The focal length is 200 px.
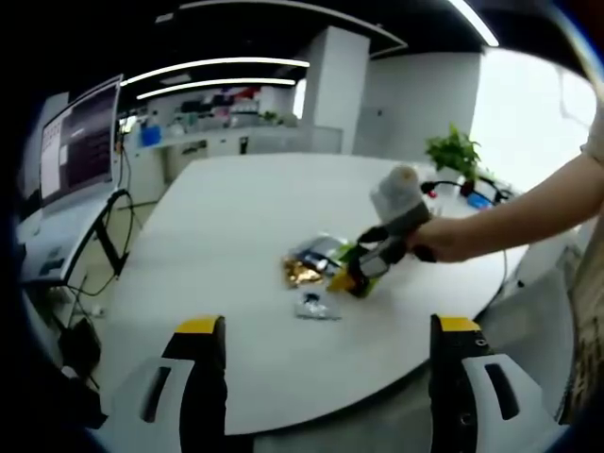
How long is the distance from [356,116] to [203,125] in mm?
2565

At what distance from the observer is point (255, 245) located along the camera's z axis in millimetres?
368

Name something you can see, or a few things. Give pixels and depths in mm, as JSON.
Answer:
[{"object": "sachet", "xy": [327, 253], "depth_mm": 368}]

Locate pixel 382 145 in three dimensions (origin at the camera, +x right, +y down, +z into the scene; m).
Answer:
(1.016, -1.436, 3.007)

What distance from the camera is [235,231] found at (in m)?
0.40

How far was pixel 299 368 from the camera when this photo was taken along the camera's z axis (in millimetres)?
189

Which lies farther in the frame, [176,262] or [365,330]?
[176,262]

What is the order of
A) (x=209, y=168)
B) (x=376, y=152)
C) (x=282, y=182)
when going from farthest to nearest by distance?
1. (x=376, y=152)
2. (x=209, y=168)
3. (x=282, y=182)

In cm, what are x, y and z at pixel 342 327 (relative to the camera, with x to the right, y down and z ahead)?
(2.7, 12.6, 24.4)

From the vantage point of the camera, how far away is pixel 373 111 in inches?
116.14

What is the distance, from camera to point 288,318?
0.812 ft

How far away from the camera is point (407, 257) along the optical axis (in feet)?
1.28

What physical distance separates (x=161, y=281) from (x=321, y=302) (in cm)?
26.9

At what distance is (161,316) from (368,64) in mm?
4232

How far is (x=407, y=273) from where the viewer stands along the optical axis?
34.9 centimetres

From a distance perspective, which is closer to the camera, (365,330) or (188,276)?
(365,330)

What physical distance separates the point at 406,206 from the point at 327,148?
193.6 centimetres

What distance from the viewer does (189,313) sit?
21.8 centimetres
